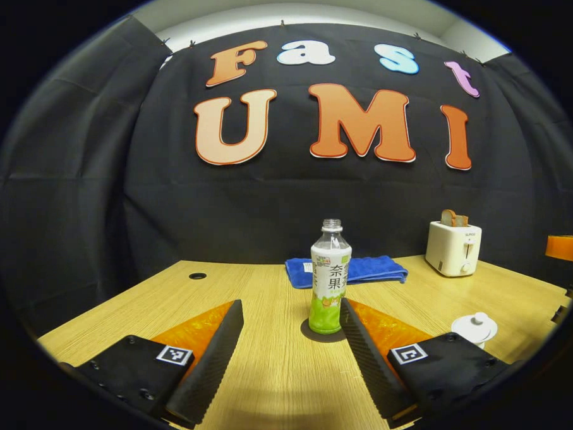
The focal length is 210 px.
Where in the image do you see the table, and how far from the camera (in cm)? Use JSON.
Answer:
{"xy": [277, 364], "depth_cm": 21.1}

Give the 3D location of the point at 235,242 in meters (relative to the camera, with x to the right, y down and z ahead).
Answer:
(-0.169, 0.104, 0.655)

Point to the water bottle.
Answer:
(330, 277)

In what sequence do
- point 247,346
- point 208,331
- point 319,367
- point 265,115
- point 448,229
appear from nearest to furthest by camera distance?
point 208,331
point 319,367
point 247,346
point 448,229
point 265,115

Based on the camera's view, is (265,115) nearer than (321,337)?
No

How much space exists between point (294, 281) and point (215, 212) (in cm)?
35.5

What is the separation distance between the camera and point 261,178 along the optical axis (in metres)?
0.611

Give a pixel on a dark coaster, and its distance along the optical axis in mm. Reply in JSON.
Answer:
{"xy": [318, 338], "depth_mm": 271}

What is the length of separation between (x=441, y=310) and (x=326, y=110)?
2.267 feet

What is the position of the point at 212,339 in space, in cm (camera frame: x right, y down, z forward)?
(-4.0, 7.6, 8.5)

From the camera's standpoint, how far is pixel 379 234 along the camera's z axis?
0.629 m

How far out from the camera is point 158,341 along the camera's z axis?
0.236 ft

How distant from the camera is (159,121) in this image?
0.607m

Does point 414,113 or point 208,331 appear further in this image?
point 414,113

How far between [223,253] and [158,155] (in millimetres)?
485

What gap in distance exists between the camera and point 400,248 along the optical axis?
64.6 centimetres

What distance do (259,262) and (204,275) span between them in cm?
19.7

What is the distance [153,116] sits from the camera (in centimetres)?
60.3

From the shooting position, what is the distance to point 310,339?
27.1 cm

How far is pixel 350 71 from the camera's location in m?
0.522
